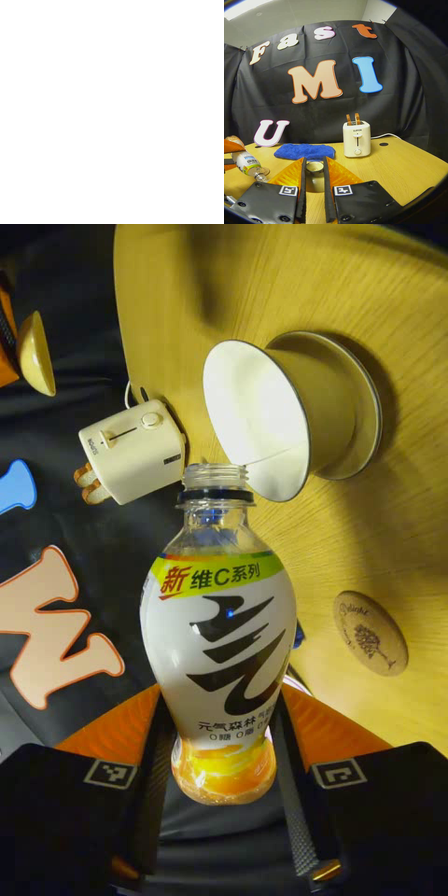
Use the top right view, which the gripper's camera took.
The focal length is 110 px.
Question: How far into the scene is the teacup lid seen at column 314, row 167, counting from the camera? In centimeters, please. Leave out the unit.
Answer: 11.1

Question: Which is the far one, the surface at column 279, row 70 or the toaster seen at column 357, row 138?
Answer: surface at column 279, row 70

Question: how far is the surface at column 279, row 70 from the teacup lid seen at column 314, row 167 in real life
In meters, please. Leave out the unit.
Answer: 0.934

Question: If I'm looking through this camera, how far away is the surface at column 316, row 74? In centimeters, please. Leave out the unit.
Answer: 71.4

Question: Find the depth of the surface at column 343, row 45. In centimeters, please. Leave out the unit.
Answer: 71.0

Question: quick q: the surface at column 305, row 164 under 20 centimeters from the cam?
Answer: yes

